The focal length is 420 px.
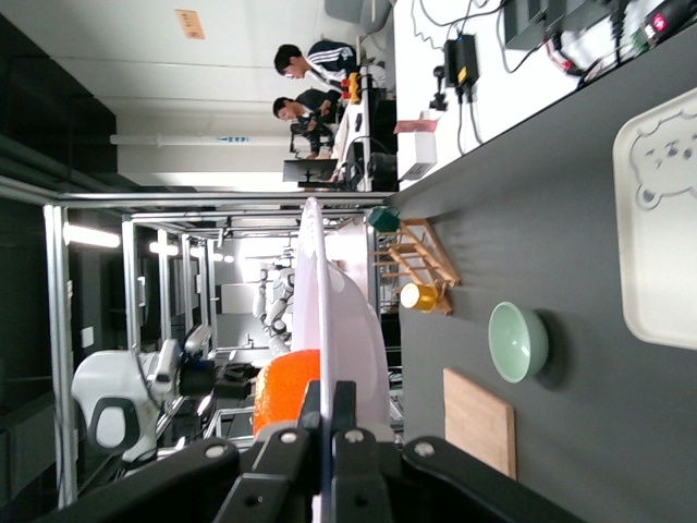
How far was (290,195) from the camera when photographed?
1.500 meters

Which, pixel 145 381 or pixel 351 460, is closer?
pixel 351 460

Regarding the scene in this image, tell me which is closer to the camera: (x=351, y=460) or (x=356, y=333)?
(x=351, y=460)

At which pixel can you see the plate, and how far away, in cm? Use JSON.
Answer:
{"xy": [328, 294], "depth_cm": 17.3}

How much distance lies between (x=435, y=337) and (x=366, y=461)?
1.151m

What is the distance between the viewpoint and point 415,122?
3.897 feet

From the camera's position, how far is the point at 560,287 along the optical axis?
2.167 ft

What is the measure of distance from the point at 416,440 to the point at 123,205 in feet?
4.897

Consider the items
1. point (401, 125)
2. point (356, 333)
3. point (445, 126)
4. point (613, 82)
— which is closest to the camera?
point (356, 333)

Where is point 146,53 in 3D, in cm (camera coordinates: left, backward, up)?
(194.4, -394.0, 197.2)

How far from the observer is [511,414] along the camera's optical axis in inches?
31.82

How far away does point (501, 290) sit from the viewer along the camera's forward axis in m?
0.846

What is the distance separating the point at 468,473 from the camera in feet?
0.333

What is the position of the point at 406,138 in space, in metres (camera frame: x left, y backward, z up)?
(-0.165, -1.280, 0.377)

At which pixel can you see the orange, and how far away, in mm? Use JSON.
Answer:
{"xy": [284, 389], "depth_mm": 188}

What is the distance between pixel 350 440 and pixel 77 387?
0.817 meters

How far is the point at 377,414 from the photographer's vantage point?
0.527 ft

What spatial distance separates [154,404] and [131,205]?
2.816 feet

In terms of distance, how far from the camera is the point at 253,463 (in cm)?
11.2
